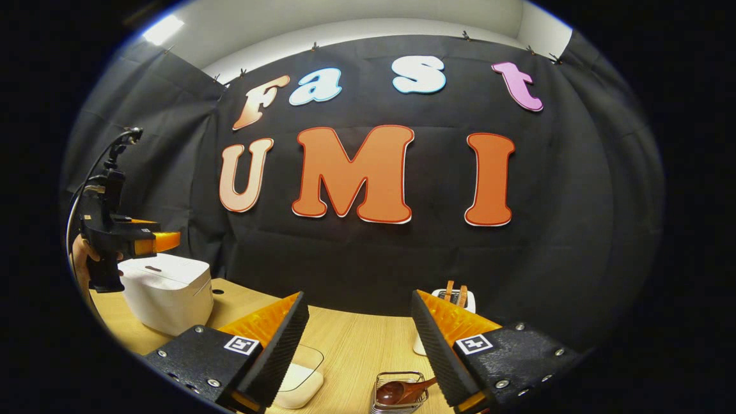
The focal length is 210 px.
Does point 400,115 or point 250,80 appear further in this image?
point 250,80

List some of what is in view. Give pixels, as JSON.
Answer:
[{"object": "white rice cooker", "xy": [168, 292]}, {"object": "wooden spoon", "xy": [403, 390]}]

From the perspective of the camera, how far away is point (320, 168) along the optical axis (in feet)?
1.89

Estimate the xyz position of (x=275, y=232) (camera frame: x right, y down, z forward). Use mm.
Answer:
(-305, 96, 624)

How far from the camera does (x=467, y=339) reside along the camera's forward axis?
2.76 inches

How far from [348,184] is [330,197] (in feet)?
0.22

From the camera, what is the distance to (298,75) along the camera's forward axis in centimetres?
64.5

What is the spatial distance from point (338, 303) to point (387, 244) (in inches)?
11.63

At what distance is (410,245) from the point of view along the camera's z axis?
0.55 m

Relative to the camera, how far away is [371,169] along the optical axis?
0.55 metres

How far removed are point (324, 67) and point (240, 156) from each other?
52.9 centimetres

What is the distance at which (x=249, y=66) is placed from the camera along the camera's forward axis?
2.537ft

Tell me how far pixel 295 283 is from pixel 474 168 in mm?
691

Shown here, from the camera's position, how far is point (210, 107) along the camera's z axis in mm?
744

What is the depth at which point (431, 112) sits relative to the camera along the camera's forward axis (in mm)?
524

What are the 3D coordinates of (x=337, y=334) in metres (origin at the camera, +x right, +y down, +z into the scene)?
(-0.078, 0.398, 0.457)

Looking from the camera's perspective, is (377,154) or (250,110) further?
(250,110)

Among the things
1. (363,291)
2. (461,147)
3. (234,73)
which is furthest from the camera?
(234,73)
